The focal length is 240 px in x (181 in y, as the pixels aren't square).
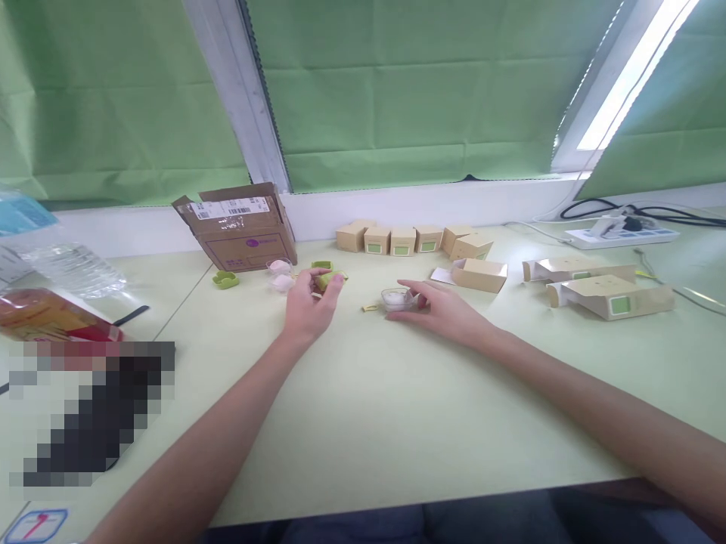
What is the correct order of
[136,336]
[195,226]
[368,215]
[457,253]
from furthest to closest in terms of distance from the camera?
[368,215] → [457,253] → [195,226] → [136,336]

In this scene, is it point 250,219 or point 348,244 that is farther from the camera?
point 348,244

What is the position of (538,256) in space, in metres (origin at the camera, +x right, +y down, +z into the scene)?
(0.385, -0.047, 0.555)

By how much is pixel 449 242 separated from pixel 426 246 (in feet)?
0.170

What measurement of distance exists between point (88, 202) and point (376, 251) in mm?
775

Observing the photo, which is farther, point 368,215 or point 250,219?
point 368,215

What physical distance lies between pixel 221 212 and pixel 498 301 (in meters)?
0.532

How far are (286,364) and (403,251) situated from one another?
0.392 meters

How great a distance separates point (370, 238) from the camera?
0.546 m

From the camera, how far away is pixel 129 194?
60.5 centimetres

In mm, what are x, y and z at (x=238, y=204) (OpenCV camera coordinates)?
(-224, -162, 422)

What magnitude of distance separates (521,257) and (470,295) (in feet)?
0.677

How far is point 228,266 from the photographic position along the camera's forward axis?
1.664 feet

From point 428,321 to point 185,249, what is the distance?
2.141ft

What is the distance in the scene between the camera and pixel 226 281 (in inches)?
18.18

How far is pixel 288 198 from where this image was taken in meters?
0.619

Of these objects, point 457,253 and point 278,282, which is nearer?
point 278,282

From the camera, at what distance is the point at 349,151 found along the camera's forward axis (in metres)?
0.599

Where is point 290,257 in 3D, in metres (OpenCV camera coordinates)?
(-0.159, -0.042, 0.518)

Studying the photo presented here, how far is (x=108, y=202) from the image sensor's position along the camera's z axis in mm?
606

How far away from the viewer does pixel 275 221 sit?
44.4cm

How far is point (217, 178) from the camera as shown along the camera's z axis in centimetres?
60.9

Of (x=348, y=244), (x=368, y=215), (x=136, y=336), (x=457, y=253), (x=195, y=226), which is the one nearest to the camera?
(x=136, y=336)
